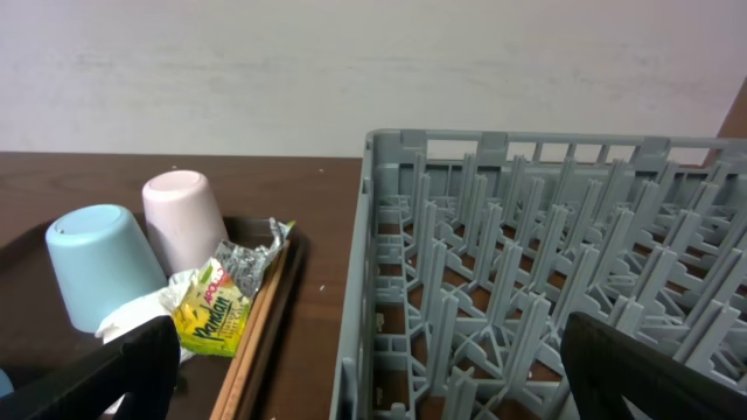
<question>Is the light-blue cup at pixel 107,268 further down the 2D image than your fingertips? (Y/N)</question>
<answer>N</answer>
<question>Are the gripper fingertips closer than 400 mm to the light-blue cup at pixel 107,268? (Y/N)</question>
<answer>Y</answer>
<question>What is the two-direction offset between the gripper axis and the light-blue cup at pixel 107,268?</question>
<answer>left: 196 mm and down: 86 mm</answer>
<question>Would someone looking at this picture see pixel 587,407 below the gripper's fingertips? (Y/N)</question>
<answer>Y</answer>
